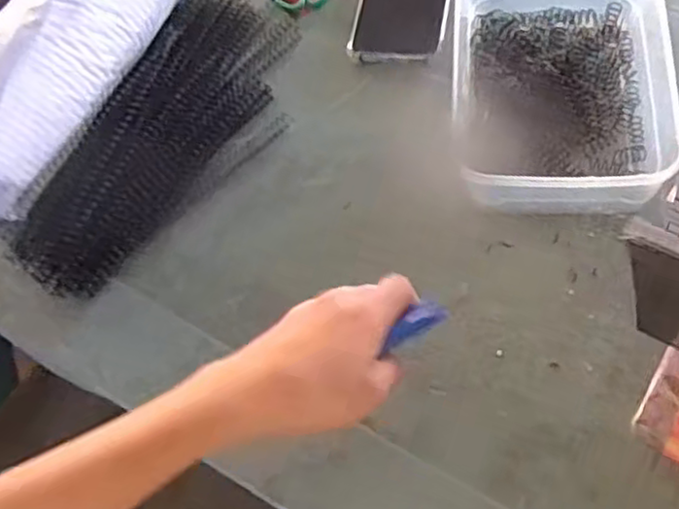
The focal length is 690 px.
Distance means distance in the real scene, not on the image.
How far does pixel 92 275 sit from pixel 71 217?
0.149ft

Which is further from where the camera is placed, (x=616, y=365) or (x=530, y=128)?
(x=530, y=128)

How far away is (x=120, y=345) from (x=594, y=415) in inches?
12.93

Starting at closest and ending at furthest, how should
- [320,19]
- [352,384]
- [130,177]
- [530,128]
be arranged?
[352,384] → [530,128] → [130,177] → [320,19]

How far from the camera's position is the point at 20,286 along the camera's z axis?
0.54 m

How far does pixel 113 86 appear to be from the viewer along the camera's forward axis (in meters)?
0.58

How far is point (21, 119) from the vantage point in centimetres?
54.0

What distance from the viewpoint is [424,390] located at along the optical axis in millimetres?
452

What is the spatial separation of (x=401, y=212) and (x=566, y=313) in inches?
5.94

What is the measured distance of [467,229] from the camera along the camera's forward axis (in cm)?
50.8

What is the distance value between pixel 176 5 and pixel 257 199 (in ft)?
0.64

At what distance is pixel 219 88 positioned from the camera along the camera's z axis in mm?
606

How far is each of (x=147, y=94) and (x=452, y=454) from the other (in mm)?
369

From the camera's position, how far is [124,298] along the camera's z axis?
0.54 meters

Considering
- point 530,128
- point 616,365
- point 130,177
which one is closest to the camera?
point 616,365

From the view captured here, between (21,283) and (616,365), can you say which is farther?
(21,283)

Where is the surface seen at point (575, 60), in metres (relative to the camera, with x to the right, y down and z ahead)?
(0.193, -0.158, 0.532)

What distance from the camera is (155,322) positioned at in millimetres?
526

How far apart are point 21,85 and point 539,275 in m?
0.39

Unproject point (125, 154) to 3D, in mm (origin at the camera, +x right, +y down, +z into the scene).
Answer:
(-157, -77, 576)

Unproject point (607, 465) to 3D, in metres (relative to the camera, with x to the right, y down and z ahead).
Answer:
(0.167, 0.131, 0.403)

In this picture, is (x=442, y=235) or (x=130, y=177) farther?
(x=130, y=177)

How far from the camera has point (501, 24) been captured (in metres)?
0.57
